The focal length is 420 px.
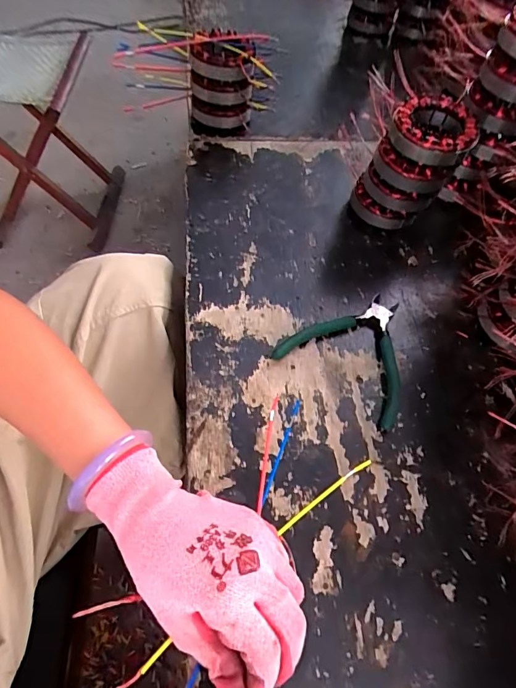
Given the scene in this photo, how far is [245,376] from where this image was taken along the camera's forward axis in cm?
40.2

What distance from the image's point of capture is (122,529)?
257mm

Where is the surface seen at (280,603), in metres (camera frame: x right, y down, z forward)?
(0.013, 0.147, 0.238)

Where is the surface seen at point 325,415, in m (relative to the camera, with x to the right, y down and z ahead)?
(0.062, 0.066, 0.388)

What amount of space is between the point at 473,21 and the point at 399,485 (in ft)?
1.619

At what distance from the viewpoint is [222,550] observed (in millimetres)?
243

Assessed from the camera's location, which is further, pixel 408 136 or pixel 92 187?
pixel 92 187

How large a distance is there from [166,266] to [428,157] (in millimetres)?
304

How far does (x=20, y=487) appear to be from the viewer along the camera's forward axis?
0.388 meters

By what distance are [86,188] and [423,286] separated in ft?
4.323

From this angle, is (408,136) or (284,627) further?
(408,136)

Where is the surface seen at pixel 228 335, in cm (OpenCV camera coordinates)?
(-3.0, -0.8, 42.4)

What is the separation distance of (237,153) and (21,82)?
76.7cm

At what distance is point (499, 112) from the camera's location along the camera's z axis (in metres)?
0.461

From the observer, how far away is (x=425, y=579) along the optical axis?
1.058ft

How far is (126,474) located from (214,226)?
333mm

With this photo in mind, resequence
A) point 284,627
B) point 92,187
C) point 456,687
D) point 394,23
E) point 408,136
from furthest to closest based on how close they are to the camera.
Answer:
point 92,187 > point 394,23 > point 408,136 > point 456,687 > point 284,627

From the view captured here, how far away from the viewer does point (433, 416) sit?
15.74 inches

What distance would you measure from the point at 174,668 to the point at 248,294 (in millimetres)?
673

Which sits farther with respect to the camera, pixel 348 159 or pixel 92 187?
pixel 92 187

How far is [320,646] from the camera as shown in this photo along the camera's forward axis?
29.3 centimetres

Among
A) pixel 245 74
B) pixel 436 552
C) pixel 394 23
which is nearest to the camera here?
pixel 436 552

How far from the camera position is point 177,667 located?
2.360ft
